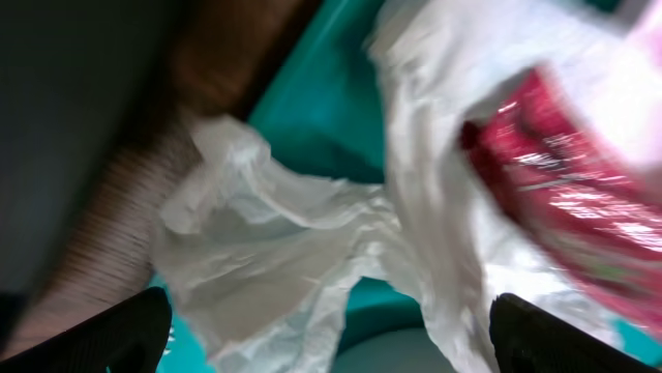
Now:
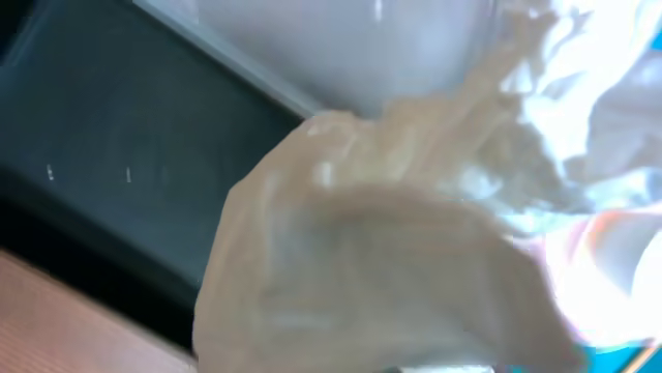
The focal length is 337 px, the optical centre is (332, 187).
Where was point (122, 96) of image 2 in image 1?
out of view
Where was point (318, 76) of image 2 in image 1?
out of view
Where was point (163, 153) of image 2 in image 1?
out of view
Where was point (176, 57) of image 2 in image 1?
out of view
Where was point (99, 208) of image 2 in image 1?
out of view
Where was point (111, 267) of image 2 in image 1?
out of view
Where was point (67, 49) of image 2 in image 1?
out of view
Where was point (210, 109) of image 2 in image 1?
out of view
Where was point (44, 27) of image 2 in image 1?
out of view
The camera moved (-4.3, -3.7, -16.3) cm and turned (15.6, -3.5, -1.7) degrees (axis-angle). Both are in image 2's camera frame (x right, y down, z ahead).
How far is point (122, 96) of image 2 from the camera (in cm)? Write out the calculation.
In image 1: out of view, so can't triangulate
Depth ≈ 24.2 cm
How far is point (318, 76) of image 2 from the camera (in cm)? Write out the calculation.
In image 1: out of view, so can't triangulate
Depth ≈ 24.8 cm
